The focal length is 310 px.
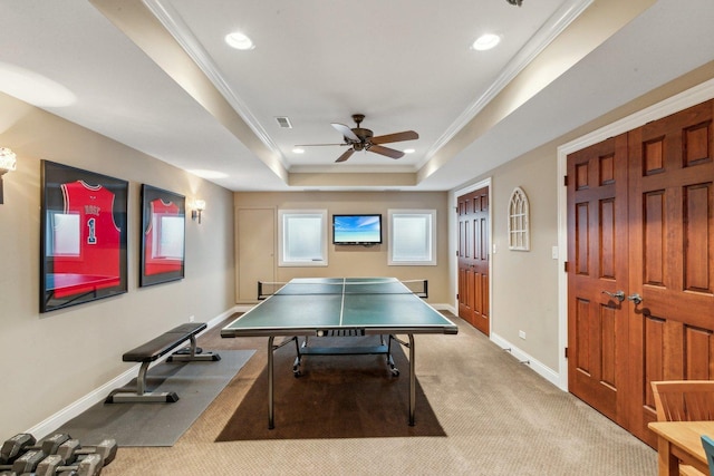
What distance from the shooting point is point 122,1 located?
148 centimetres

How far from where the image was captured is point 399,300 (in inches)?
122

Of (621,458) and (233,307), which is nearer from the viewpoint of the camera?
(621,458)

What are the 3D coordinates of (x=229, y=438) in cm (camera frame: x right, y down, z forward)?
(-93, 146, 228)

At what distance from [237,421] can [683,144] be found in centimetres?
363

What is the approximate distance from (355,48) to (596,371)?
10.4 ft

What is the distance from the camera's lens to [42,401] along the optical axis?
90.4 inches

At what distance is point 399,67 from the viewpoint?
7.84 ft

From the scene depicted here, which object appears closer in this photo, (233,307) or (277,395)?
(277,395)

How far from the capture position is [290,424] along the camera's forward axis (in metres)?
2.45

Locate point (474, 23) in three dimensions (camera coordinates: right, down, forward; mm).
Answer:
(713, -1297, 1894)

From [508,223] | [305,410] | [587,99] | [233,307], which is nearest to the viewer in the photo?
[587,99]

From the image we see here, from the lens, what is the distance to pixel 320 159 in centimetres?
518

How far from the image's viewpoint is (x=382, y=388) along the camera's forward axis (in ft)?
9.93

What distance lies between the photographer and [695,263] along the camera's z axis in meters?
1.87

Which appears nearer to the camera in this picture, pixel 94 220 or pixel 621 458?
pixel 621 458

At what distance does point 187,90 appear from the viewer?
2076mm

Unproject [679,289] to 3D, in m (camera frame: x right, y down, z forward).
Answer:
(2.01, 0.32, 1.95)

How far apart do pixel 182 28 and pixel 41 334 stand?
2.38m

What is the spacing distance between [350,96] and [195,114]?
52.0 inches

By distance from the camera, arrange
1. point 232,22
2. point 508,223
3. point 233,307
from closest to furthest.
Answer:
point 232,22 < point 508,223 < point 233,307

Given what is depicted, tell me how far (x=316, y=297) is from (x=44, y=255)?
2169mm

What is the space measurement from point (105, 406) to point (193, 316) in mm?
1900
